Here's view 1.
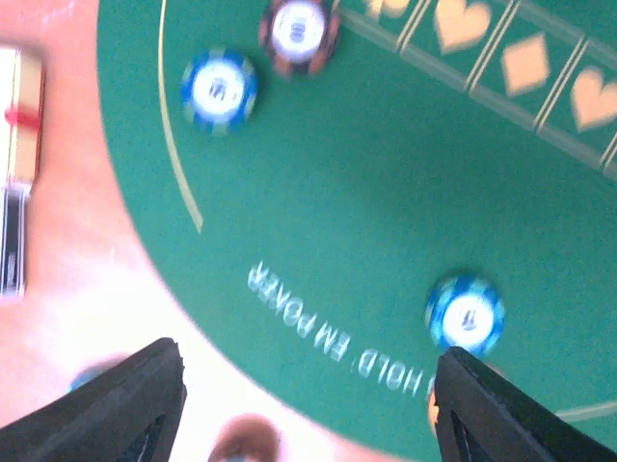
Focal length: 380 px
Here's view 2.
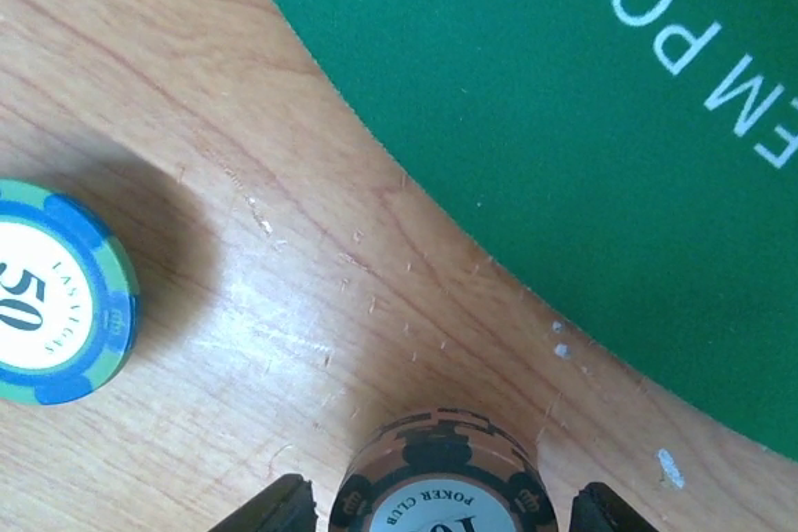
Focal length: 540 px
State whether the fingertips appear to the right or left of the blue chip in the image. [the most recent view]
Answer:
right
